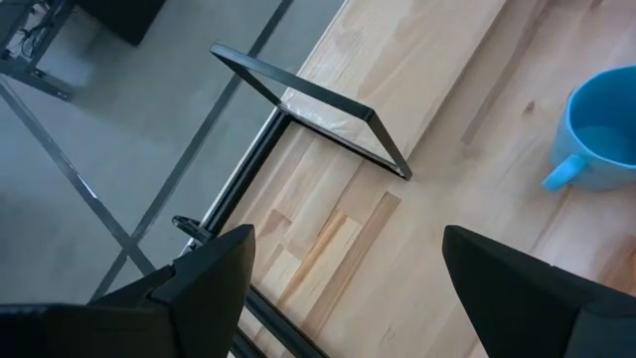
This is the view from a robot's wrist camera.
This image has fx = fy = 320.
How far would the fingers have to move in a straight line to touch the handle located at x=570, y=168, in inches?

9.7 in

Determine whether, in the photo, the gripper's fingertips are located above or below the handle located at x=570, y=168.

below

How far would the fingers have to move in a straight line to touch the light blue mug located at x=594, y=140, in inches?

13.7 in

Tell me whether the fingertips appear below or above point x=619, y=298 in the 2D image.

above

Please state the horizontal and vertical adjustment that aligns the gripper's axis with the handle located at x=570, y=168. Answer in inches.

7.6 in to the right and 0.9 in down

